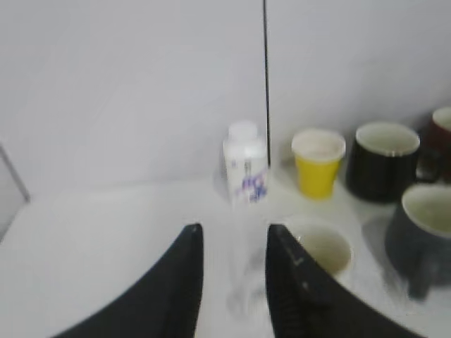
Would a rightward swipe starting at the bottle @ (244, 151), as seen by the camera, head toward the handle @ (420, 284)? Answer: Yes
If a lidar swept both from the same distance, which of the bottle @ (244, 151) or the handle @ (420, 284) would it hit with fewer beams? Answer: The handle
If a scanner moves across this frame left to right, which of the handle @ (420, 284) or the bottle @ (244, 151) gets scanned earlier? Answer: The bottle
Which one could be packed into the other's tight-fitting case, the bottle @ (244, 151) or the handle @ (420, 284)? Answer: The handle
